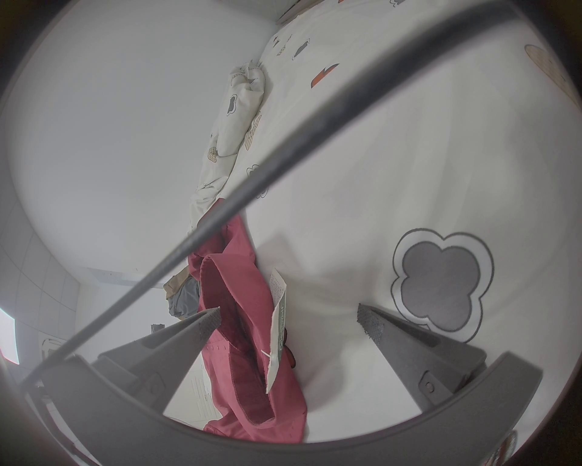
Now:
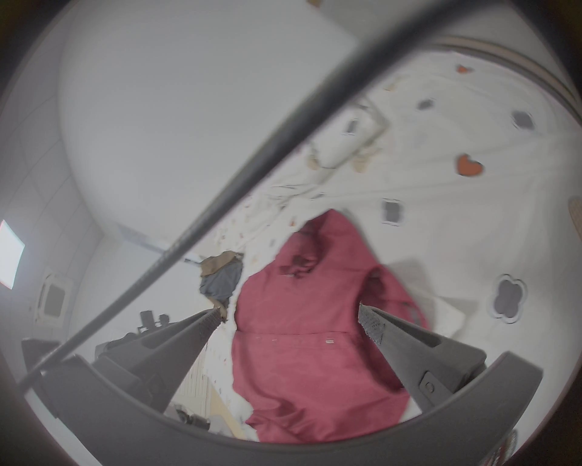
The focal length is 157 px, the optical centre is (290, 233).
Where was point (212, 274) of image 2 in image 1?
[175, 294]
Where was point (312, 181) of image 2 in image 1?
[219, 174]
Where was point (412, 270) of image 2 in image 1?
[278, 250]
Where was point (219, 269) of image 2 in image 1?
[180, 287]
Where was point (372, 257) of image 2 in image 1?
[249, 242]
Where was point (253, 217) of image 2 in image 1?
[195, 226]
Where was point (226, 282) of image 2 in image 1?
[190, 298]
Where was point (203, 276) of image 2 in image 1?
[168, 298]
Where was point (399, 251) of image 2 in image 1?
[267, 228]
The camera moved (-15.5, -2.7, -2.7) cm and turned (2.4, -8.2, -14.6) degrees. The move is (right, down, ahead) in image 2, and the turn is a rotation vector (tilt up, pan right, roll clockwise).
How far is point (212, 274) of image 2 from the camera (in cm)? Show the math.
Same point in image 1: (175, 294)
Lens distortion: too large to triangulate
Estimated depth ≈ 84.6 cm
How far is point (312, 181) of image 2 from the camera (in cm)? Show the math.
Same point in image 1: (219, 174)
Lens distortion: too large to triangulate
Estimated depth ≈ 44.7 cm
